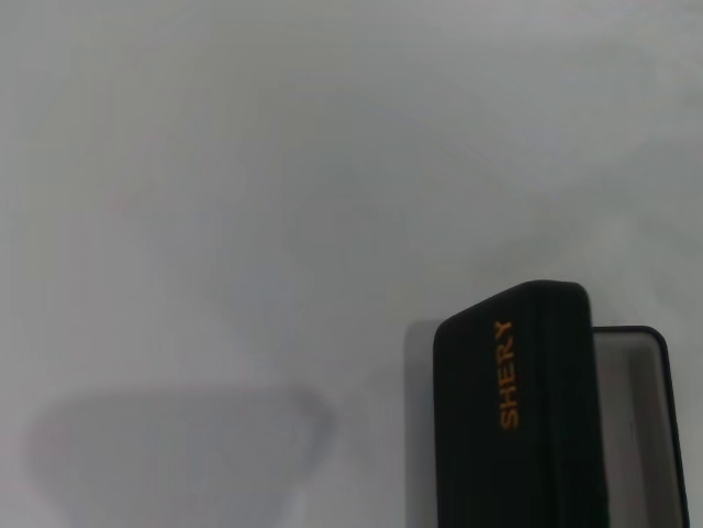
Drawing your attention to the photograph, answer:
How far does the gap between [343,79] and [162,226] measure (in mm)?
104

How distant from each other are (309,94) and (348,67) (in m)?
0.022

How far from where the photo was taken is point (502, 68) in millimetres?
300

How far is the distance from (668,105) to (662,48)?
0.028 meters

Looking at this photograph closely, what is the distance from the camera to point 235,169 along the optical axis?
0.294m

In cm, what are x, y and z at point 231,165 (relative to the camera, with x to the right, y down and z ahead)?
(-5.0, -4.5, 29.5)

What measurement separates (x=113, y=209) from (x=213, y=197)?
0.143 ft

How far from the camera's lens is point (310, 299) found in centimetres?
27.3

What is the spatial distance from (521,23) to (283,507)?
0.761ft

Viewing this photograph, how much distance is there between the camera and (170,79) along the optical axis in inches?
12.23

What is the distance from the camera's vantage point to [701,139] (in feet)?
0.933

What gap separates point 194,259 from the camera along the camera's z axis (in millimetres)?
282

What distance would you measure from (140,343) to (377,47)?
16.8cm

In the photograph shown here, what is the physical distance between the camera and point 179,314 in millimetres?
275

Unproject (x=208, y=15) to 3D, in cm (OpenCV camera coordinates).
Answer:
(-6.5, -11.9, 32.0)

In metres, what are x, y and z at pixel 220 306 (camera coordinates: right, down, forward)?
(-0.051, 0.016, 0.275)

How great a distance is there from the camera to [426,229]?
27.9 centimetres

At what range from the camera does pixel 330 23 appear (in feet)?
1.032
